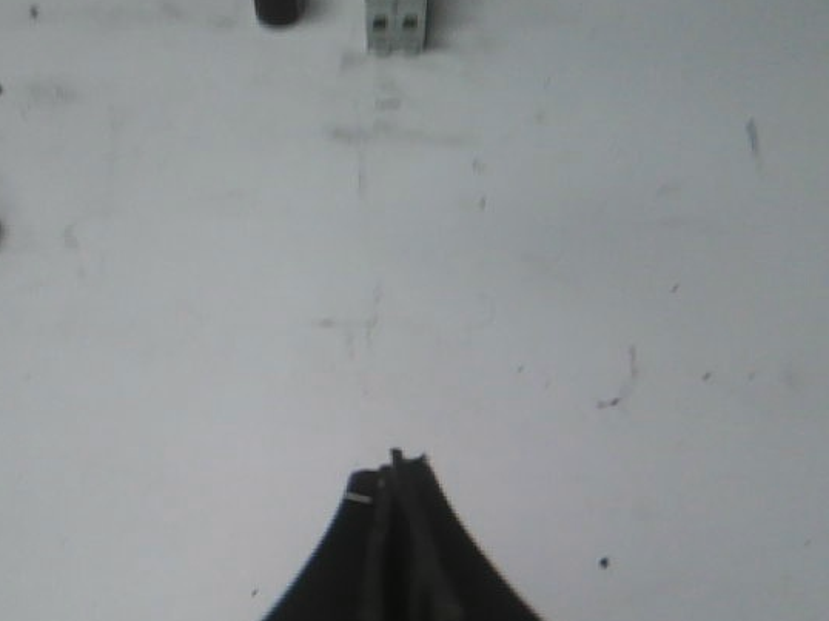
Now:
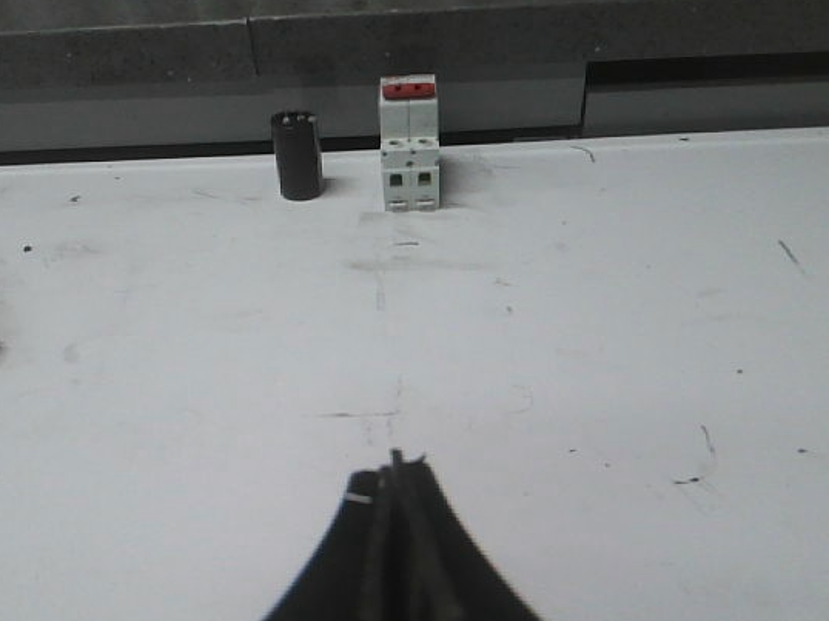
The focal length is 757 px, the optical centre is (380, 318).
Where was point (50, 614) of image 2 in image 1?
[104, 509]
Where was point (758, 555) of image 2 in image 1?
[649, 474]
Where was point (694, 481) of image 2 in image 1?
[614, 404]
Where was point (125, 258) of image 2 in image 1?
[102, 108]
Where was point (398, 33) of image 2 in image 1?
out of view
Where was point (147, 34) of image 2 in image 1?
out of view
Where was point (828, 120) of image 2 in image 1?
out of view
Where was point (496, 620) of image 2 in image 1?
on the gripper
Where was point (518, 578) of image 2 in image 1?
[464, 488]
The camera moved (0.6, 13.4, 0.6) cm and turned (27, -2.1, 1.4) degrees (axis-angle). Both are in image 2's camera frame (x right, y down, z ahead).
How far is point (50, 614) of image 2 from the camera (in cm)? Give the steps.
Same point in image 1: (104, 509)
Lens distortion: small
Corrected for the turn = (104, 509) rotated by (-27, 2.1, -1.4) degrees = (73, 982)
Parallax in y = 982 - 614 = 368 px
Pixels from centre = 982 - 318 = 664 px
Depth = (focal length × move down - pixels from centre × move ahead) / parallax = (757 × 13.4 - 664 × 0.6) / 368 = (10143.8 - 398.4) / 368 = 9745.4 / 368 = 26.5 cm
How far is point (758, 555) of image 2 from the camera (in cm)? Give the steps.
Same point in image 1: (649, 474)
Lens distortion: small
Corrected for the turn = (649, 474) rotated by (-27, 2.1, -1.4) degrees = (764, 920)
Parallax in y = 920 - 555 = 365 px
Pixels from centre = 920 - 318 = 602 px
Depth = (focal length × move down - pixels from centre × move ahead) / parallax = (757 × 13.4 - 602 × 0.6) / 365 = (10143.8 - 361.2) / 365 = 9782.6 / 365 = 26.8 cm
